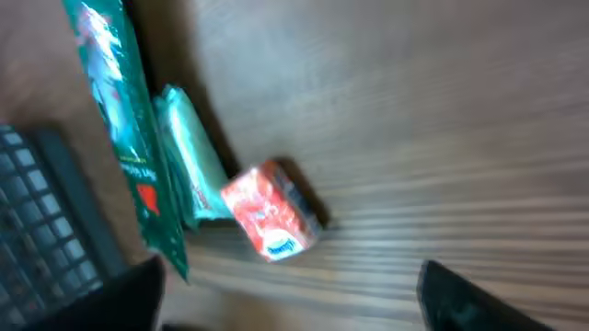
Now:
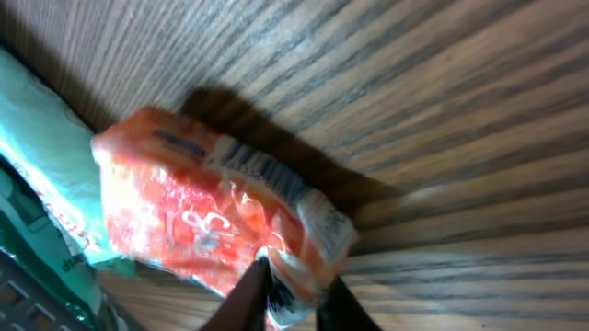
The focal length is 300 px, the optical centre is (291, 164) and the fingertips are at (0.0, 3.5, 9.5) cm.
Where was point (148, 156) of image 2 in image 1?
[269, 180]
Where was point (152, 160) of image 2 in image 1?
[269, 182]
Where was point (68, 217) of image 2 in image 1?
[201, 194]
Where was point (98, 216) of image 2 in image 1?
[216, 197]
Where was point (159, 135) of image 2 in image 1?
[275, 174]
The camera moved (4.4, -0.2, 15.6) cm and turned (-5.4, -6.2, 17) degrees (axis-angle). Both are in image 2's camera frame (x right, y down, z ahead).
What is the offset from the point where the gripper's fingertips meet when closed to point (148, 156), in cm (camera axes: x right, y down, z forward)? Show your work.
In image 1: (269, 180)
Lens distortion: small
Without the rotation = (269, 180) rotated by (5.4, 6.2, -17) degrees = (303, 153)
Parallax in x = 303 − 148 = 155 px
Pixels from centre = 303 − 291 = 12 px
Depth = (focal length × move right − pixels from centre × move ahead) / parallax = (300 × 4.4 − 12 × 15.6) / 155 = (1320 − 187.2) / 155 = 1132.8 / 155 = 7.3 cm
Right of the camera = (x − centre x) × depth / focal length = (148 − 291) × 7.3 / 300 = -3.5 cm
Down from the camera = (y − centre y) × depth / focal length = (156 − 164) × 7.3 / 300 = -0.2 cm
Offset = (right, down, depth) − fingertips = (-3.5, -0.2, 7.3) − (0.0, 3.5, 9.5) = (-3.5, -3.7, -2.2) cm
Between the fingers? no
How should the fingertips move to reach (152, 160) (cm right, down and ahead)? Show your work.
In image 1: (269, 182)
Lens distortion: small
Without the rotation = (269, 182) rotated by (5.4, 6.2, -17) degrees = (303, 155)
Parallax in x = 303 − 152 = 151 px
Pixels from centre = 303 − 291 = 12 px
Depth = (focal length × move right − pixels from centre × move ahead) / parallax = (300 × 4.4 − 12 × 15.6) / 151 = (1320 − 187.2) / 151 = 1132.8 / 151 = 7.5 cm
Right of the camera = (x − centre x) × depth / focal length = (152 − 291) × 7.5 / 300 = -3.5 cm
Down from the camera = (y − centre y) × depth / focal length = (160 − 164) × 7.5 / 300 = -0.1 cm
Offset = (right, down, depth) − fingertips = (-3.5, -0.1, 7.5) − (0.0, 3.5, 9.5) = (-3.5, -3.6, -2.0) cm
Between the fingers? no
